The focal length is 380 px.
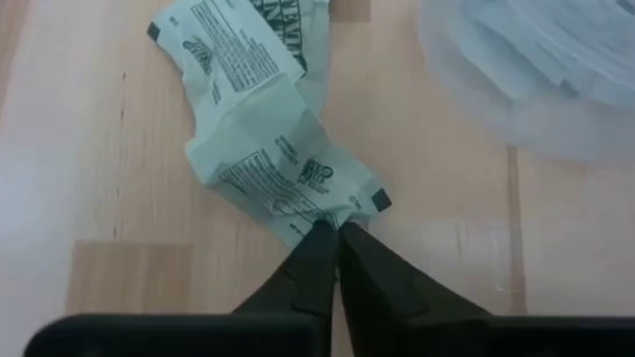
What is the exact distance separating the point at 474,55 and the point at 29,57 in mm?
126

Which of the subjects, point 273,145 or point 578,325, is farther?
point 273,145

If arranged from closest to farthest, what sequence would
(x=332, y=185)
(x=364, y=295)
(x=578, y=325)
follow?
(x=578, y=325) → (x=364, y=295) → (x=332, y=185)

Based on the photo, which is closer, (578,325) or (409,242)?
(578,325)

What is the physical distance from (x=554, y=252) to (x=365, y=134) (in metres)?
0.06

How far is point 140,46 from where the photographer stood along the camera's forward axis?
105mm

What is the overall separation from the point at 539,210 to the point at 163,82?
4.14 inches

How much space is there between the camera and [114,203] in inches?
3.91

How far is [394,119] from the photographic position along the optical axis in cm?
10.1

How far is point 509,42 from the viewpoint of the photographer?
0.334 ft

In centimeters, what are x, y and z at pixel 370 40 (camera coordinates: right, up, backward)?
(1.4, 3.8, -10.4)

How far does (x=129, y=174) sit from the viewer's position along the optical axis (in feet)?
0.33

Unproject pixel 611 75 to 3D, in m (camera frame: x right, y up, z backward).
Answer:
(0.074, 0.026, -0.097)

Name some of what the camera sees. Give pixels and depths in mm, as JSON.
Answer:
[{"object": "table", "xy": [158, 193], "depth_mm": 99}]

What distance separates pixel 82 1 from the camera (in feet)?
0.35

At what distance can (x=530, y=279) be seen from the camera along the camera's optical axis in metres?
0.10

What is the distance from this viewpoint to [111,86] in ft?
0.34

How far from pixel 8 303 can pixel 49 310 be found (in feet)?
0.04
